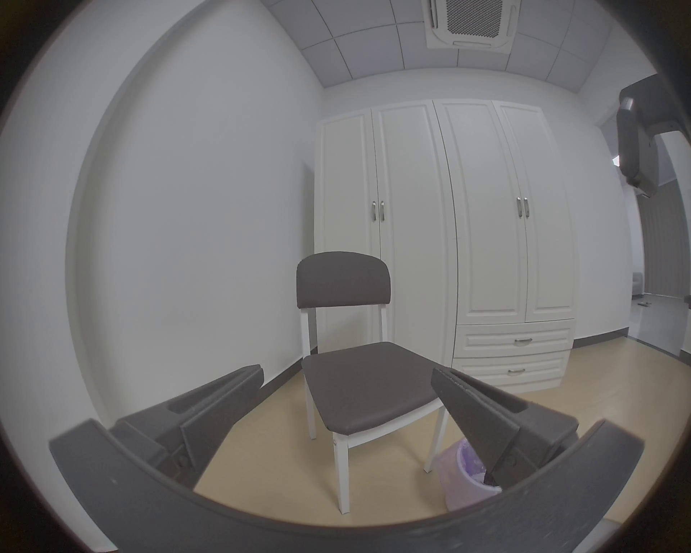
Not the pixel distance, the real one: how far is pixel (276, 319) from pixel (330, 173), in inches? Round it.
38 in
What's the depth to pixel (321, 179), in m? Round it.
1.08 m
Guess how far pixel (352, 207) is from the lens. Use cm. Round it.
102 cm
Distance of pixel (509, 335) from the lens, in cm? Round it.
76 cm
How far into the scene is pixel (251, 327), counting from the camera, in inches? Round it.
36 in
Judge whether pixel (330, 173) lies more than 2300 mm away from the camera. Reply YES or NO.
NO
